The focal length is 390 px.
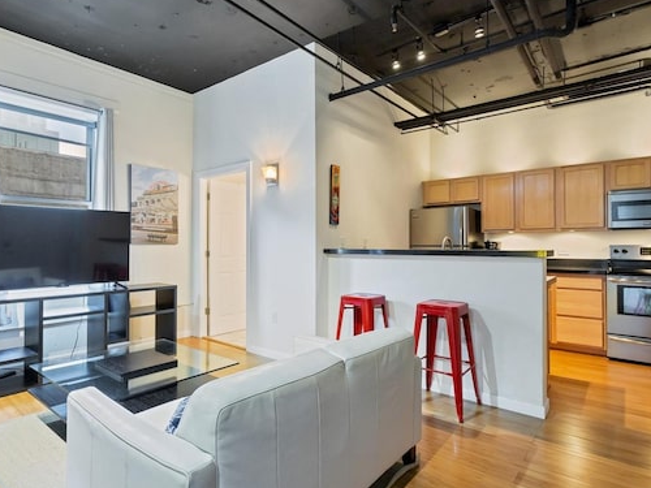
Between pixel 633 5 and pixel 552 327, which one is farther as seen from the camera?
pixel 552 327

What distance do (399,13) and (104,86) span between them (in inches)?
132

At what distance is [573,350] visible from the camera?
15.8 ft

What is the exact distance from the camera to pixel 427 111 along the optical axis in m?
5.99

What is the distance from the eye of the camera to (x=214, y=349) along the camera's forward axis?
4637 millimetres

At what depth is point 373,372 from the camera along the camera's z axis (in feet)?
6.03

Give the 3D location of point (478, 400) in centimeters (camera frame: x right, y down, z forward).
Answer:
(120, 123, 321)

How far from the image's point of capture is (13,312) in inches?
138

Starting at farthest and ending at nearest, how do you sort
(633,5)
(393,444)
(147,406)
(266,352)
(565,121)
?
(565,121) → (266,352) → (633,5) → (147,406) → (393,444)

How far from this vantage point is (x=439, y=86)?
516cm

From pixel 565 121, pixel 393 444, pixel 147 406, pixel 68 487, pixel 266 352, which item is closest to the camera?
pixel 68 487

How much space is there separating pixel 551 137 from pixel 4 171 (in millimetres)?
6578

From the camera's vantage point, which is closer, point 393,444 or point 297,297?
point 393,444

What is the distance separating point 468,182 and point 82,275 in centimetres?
524

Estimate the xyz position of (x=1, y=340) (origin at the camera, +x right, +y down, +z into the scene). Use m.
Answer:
(-3.03, 0.90, 3.46)

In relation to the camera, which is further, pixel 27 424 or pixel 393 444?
pixel 27 424

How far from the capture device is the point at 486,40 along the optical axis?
13.0 feet

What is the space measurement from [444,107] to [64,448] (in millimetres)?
6020

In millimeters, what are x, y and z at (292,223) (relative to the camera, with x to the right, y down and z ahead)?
(-378, -231, 4297)

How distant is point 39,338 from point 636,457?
176 inches

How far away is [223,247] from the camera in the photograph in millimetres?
5418

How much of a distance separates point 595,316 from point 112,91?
6.14 metres

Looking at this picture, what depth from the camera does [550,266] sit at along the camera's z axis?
17.3ft
